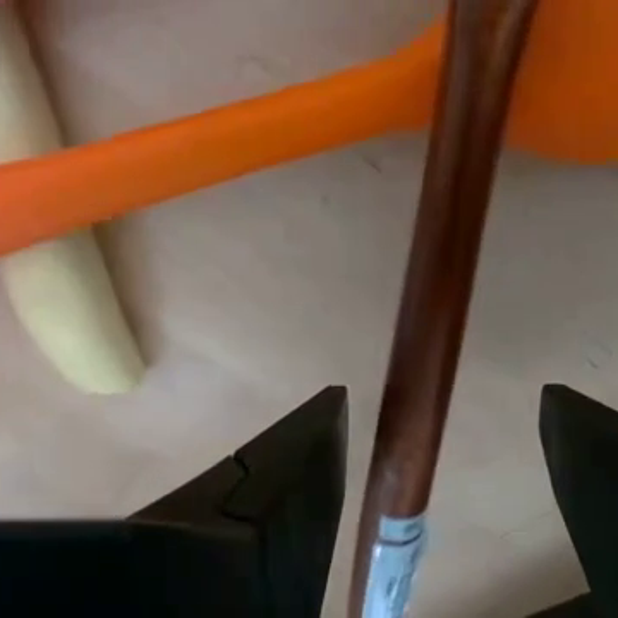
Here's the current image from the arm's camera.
Scanning this photo from top to bottom, which do you reach first, the pale yellow handle or the orange spoon seen at (354, 127)?
The orange spoon
Someone named the side of the pale yellow handle that the orange spoon seen at (354, 127) is on and got it right. Which side did they name, left or right?
Right
If the items were listed from top to bottom as they appear in the image, would the slim brown spoon seen at (442, 258) come after the orange spoon seen at (354, 127)?
Yes
Pick the item nearer the photo's right edge: the pale yellow handle or the slim brown spoon seen at (442, 258)?
The slim brown spoon
